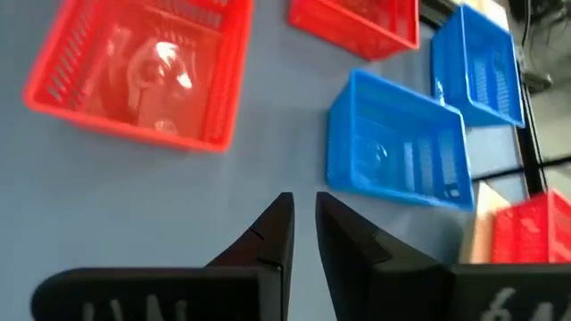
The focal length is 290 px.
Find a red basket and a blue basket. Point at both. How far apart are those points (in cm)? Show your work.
Red basket: at (369, 26), depth ~ 29.2 cm
Blue basket: at (475, 67), depth ~ 43.7 cm
Offset across the image ~ 20.2 cm
Depth offset = 43.7 - 29.2 = 14.5 cm
Straight-line distance = sqrt(offset across the image**2 + depth offset**2) = sqrt(20.2**2 + 14.5**2) = 24.9 cm
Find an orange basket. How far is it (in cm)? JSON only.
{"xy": [137, 71], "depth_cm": 23.3}
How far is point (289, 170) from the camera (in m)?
0.27
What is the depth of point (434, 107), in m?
0.30
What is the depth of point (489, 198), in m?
0.32
